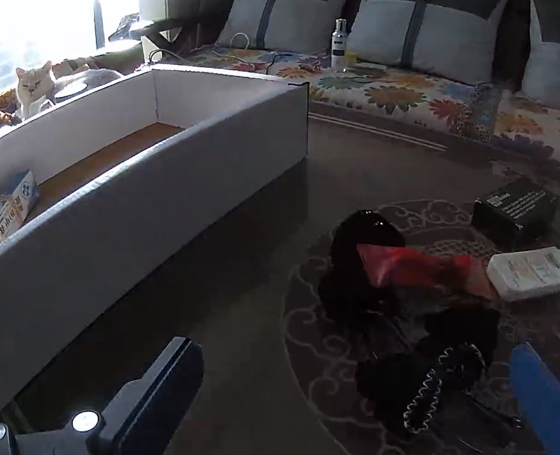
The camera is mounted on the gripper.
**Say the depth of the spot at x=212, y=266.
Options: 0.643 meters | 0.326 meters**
0.326 meters

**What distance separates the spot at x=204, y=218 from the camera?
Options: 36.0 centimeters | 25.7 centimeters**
36.0 centimeters

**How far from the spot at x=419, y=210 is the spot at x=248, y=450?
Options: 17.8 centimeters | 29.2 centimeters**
29.2 centimeters

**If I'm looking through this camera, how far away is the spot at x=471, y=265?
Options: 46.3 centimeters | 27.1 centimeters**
27.1 centimeters

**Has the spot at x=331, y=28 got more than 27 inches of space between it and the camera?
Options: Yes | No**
Yes

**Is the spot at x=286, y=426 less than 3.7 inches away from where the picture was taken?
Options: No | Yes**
No

